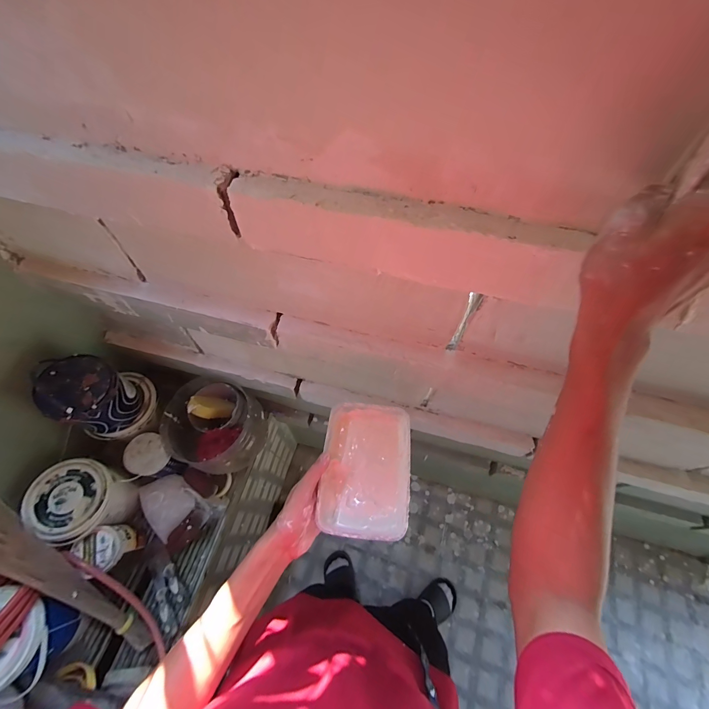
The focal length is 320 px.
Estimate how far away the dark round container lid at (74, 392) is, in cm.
71.1
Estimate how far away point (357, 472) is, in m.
0.419
